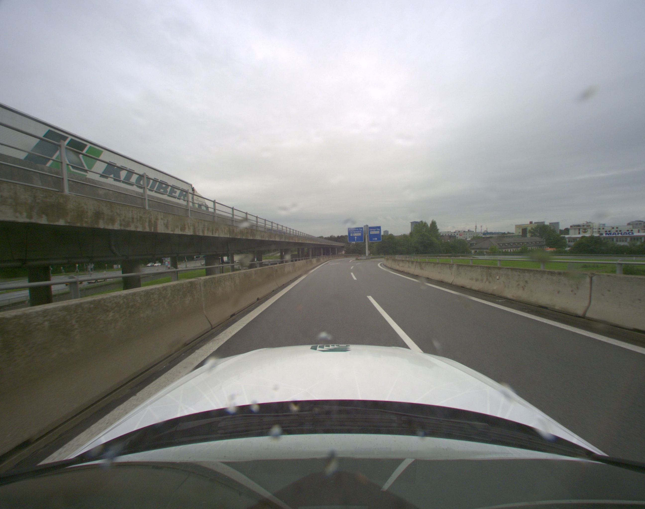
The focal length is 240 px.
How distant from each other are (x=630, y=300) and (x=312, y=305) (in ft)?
22.6

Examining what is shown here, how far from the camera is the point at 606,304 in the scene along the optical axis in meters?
5.09

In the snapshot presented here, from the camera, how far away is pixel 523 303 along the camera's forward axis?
7119 millimetres

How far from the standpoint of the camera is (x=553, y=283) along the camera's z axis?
6354mm

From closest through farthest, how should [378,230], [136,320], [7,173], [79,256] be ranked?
[136,320] → [7,173] → [79,256] → [378,230]

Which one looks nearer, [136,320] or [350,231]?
[136,320]

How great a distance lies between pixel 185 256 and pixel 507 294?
1432 centimetres

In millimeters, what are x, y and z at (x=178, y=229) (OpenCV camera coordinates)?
(-5518, -854, 8990)

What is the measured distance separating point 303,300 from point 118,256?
7076 millimetres

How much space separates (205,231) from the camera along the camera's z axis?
35.8 ft

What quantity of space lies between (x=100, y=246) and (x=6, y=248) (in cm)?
275

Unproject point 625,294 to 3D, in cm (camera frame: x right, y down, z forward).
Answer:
(589, 82, 476)

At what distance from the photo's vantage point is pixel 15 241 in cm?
698

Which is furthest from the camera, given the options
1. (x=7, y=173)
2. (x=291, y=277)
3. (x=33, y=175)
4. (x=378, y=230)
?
(x=378, y=230)

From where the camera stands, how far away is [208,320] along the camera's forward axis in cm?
472

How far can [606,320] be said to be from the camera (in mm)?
4996

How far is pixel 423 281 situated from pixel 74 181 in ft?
47.8

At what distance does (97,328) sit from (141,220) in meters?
5.76

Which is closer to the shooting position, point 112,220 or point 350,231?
point 112,220

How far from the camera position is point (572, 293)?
580cm

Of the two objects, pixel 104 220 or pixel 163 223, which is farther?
pixel 163 223

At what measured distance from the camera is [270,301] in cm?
800

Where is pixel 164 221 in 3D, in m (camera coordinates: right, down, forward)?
(-5.54, -1.06, 8.21)
